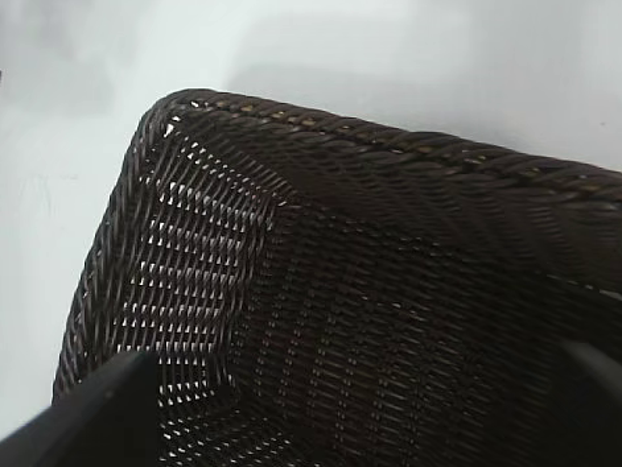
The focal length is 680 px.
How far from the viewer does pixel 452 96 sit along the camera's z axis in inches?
12.41

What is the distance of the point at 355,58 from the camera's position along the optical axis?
1.146 ft

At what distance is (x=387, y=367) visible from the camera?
0.969 feet

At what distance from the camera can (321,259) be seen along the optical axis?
0.330 meters

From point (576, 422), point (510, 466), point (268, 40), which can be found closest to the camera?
point (576, 422)

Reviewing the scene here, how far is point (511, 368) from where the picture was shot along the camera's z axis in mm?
269

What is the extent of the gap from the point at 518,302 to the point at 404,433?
0.236ft

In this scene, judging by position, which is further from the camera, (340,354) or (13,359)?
(13,359)

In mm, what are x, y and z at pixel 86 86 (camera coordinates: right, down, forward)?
(-149, -98, 460)

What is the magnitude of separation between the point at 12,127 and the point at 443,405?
0.372 metres

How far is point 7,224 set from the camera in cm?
47.1

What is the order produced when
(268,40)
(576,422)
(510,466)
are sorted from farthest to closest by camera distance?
(268,40)
(510,466)
(576,422)

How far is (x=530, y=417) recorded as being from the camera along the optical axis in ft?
0.854

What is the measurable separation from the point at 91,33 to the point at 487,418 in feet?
1.199

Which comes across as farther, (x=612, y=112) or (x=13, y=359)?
(x=13, y=359)

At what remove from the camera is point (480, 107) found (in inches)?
12.07

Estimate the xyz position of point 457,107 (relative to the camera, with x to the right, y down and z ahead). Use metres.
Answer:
(0.068, -0.059, 0.312)

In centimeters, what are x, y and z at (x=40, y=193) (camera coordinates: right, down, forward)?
(-17.9, -2.7, 46.0)

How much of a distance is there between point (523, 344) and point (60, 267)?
0.960 feet

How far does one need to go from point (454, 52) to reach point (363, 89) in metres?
0.049

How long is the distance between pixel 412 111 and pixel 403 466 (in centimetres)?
16.1

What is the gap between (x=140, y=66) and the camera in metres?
0.435

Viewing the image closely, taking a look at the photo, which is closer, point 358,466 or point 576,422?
point 576,422
